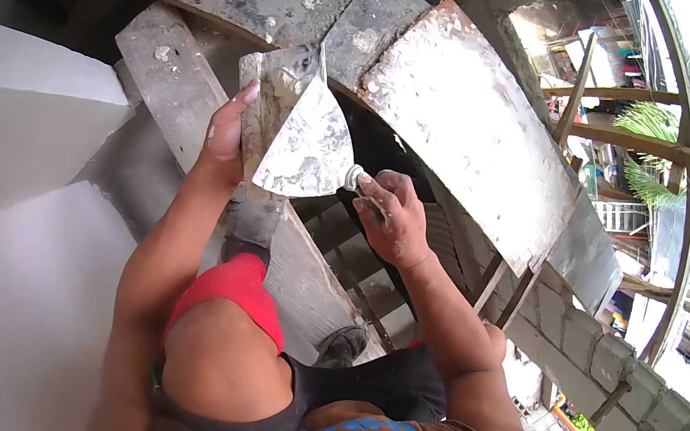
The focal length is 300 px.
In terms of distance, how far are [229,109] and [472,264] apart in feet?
6.738

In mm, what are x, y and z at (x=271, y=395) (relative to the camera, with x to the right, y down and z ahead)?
(-53, 131, 180)

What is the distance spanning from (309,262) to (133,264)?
16.44 inches

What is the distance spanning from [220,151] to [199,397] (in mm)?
266

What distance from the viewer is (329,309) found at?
70.7 centimetres

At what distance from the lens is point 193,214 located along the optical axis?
31.9 cm

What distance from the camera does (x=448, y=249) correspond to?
2009 millimetres

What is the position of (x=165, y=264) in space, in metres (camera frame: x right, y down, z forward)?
(-0.205, 0.054, 0.288)

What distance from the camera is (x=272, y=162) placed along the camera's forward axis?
294mm

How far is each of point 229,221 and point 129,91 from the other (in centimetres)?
39.4

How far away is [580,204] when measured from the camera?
772 millimetres

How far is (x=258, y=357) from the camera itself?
19.7 centimetres

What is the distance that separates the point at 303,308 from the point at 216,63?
615 millimetres

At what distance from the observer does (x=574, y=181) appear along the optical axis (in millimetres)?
747

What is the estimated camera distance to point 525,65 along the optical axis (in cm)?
72.4

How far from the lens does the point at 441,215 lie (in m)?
1.945

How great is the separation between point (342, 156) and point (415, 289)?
8.46 inches

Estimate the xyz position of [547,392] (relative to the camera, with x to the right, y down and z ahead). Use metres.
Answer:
(2.624, 2.188, 2.569)
